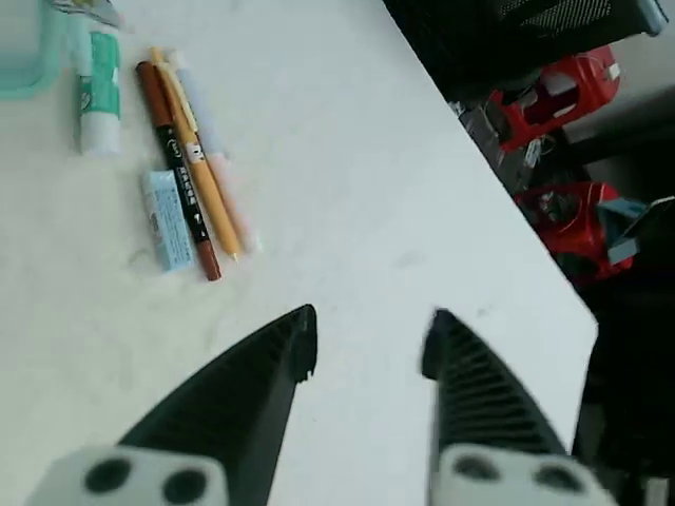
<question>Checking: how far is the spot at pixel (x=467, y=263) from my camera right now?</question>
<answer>I'd estimate 18 inches.</answer>
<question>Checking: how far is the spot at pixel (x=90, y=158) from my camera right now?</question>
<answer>I'd estimate 11 inches.</answer>
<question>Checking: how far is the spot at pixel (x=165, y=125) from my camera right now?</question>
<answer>I'd estimate 11 inches.</answer>
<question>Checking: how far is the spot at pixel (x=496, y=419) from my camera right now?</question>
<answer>I'd estimate 4 inches.</answer>
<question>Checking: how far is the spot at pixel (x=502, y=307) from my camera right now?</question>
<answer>I'd estimate 19 inches.</answer>
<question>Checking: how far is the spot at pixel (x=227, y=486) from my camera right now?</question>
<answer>I'd estimate 3 inches.</answer>
